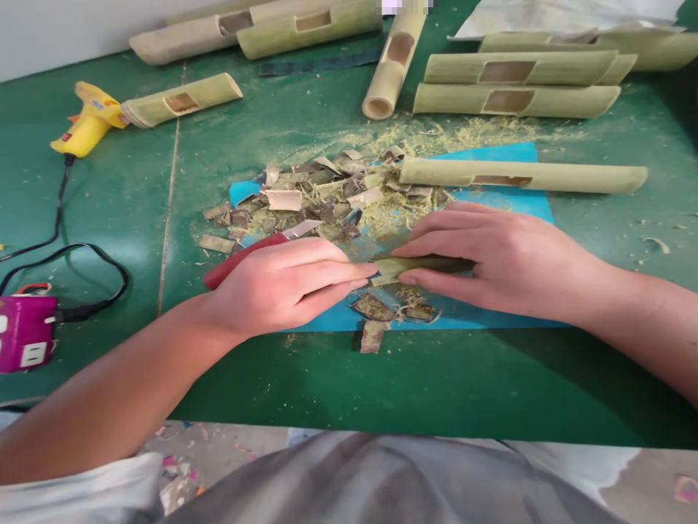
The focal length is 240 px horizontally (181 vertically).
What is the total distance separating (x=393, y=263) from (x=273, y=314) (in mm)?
101

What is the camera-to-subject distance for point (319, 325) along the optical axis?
0.707ft

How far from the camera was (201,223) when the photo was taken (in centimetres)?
25.6

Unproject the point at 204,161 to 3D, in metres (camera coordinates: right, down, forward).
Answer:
(-0.168, -0.154, 0.271)

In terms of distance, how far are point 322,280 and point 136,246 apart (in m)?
0.257

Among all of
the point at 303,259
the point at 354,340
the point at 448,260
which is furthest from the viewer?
the point at 354,340

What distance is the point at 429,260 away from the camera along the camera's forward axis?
185mm

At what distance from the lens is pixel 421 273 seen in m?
0.173

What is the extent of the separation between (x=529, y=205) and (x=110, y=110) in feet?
1.611

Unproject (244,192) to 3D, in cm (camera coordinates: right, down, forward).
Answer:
(-11.2, -9.9, 25.1)

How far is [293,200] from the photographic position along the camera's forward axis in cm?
23.2

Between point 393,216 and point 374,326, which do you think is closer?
point 374,326

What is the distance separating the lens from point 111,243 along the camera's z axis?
271mm

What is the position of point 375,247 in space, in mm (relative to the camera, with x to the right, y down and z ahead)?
(25, -18, 219)

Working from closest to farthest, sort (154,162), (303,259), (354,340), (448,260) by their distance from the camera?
(303,259)
(448,260)
(354,340)
(154,162)

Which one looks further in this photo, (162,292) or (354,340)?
(162,292)

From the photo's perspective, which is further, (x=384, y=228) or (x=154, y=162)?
(x=154, y=162)

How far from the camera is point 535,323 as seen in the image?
18.6 centimetres

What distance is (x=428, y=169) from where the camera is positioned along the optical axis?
200 mm

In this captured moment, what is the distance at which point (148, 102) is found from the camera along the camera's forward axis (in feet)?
0.857

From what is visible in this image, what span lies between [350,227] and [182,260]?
0.188m

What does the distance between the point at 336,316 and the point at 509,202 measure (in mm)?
202

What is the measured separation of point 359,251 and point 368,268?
45 mm
